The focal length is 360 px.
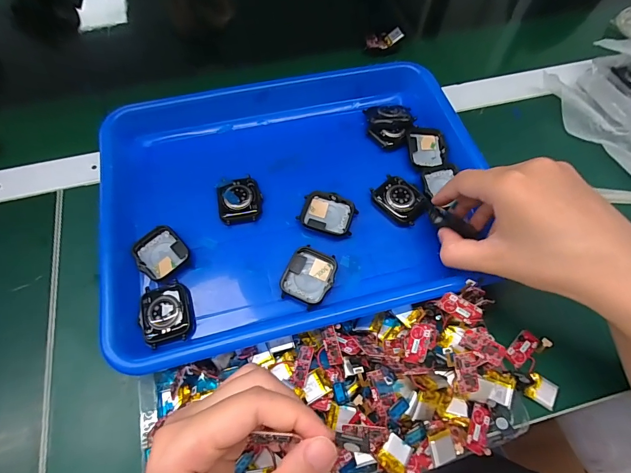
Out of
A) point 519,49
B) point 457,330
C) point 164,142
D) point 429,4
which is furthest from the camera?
point 429,4

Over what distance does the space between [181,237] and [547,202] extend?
26.2 centimetres

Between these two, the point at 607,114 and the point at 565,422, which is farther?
the point at 565,422

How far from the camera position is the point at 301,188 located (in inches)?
12.80

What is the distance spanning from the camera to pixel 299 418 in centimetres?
16.0

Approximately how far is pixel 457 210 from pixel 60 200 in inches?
14.24

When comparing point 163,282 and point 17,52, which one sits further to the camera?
point 17,52

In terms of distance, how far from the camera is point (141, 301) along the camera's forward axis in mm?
269

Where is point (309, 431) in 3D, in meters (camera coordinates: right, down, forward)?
(-0.003, 0.086, 0.159)

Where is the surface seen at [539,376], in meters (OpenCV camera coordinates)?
(0.167, 0.105, 0.271)

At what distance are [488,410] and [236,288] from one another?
20.3 cm

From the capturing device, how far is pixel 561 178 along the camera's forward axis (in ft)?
0.729

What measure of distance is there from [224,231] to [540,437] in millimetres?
682

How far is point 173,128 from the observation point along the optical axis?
341mm

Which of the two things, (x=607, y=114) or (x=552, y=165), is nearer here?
(x=552, y=165)

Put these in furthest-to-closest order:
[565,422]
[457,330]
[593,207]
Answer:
[565,422] > [457,330] > [593,207]

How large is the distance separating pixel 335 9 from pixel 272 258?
4.574 ft

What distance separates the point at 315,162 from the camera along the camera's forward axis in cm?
34.2

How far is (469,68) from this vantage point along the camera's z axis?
178.8cm

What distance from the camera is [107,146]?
30.5 cm

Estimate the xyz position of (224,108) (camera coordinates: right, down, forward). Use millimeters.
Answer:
(-91, -128, 354)

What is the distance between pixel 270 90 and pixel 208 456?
12.46 inches

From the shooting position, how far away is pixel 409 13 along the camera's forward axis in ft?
5.888
